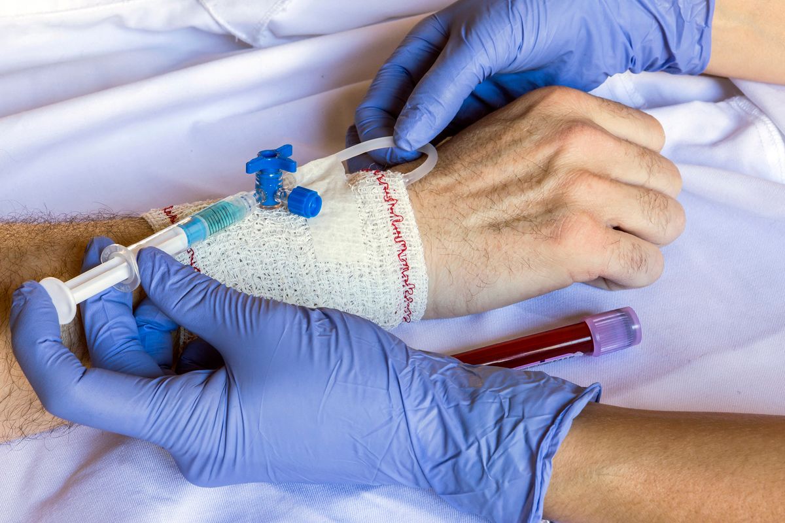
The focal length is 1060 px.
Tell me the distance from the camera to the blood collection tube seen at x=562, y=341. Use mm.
The blood collection tube seen at x=562, y=341 sits about 360 mm away.
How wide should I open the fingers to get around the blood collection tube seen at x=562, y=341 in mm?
Approximately 10 mm.
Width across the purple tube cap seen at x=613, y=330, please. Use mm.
17 mm, roughly.
